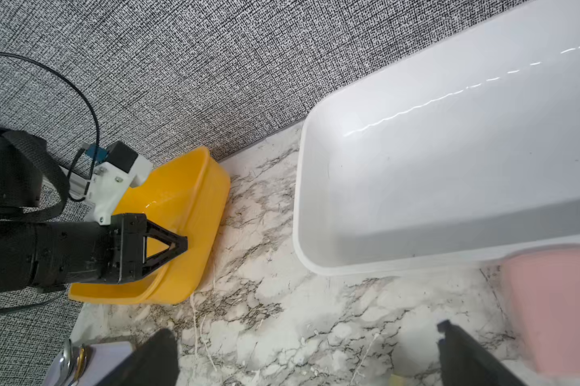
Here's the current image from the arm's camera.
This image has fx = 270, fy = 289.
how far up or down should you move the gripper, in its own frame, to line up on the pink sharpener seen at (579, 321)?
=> Down: 3.9cm.
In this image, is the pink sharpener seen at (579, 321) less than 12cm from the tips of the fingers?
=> No.
